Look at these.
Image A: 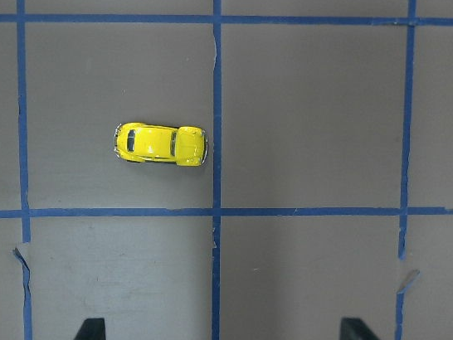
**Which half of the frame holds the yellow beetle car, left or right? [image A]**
left

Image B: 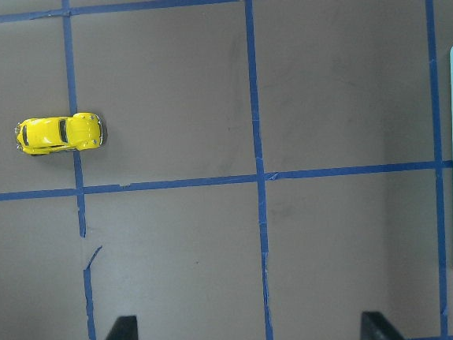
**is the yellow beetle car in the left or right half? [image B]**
left

